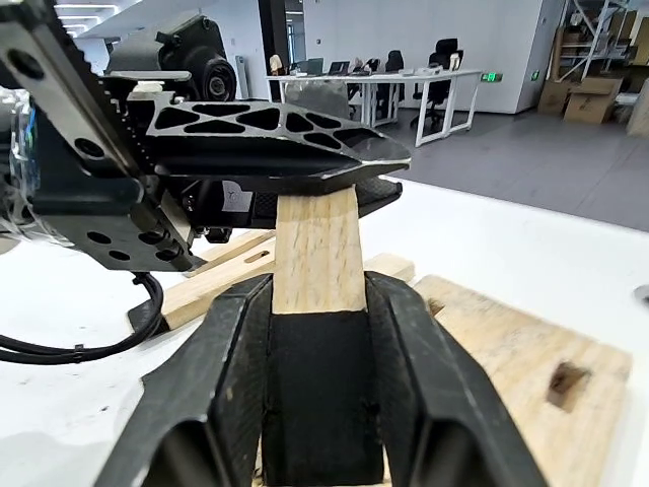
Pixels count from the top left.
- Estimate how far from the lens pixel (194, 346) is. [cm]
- Around 6.1 cm.
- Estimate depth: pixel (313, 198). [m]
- Maybe 0.100 m.
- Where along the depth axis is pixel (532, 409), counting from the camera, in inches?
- That's 6.5 in.
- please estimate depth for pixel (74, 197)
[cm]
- Around 9.4 cm.
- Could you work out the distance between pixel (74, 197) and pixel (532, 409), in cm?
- 22.5 cm or so.
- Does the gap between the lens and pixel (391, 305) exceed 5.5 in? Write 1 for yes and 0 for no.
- 0
